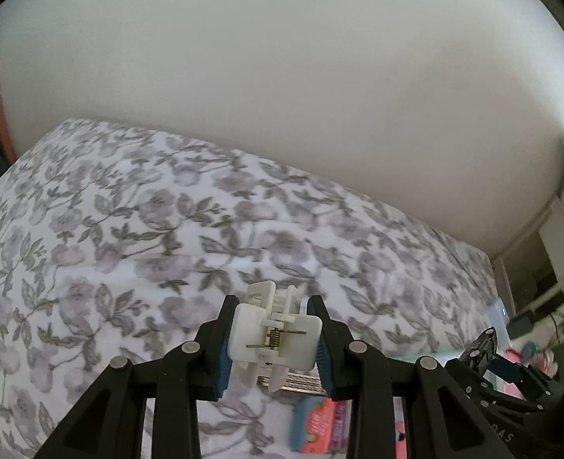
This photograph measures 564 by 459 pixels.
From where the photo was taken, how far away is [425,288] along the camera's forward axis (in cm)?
34.0

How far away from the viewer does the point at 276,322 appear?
8.8 cm

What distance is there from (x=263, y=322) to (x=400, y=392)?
5.8 cm

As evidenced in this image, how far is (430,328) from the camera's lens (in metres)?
0.309

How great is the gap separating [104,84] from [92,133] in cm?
13.9

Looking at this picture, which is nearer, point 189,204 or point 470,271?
point 189,204

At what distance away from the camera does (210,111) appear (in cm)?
43.9

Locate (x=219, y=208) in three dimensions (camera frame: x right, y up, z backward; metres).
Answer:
(-0.095, 0.032, -0.357)

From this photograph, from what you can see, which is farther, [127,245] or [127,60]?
[127,60]

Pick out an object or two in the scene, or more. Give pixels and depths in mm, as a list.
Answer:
- bedspread (115, 265): 250 mm
- coral eraser-like block (313, 425): 185 mm
- white plastic clip (274, 342): 86 mm

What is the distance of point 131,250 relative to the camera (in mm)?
278

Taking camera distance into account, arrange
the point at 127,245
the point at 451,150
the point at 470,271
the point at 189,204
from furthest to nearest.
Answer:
the point at 470,271 > the point at 451,150 > the point at 189,204 > the point at 127,245

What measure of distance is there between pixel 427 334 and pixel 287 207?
1.008 ft

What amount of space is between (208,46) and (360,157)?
37.3cm

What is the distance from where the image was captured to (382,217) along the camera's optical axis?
437mm

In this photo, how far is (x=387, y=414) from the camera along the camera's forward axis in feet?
0.144

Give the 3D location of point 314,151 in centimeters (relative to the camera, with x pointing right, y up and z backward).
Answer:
(6.6, 15.6, -46.1)

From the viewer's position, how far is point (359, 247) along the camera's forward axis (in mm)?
373
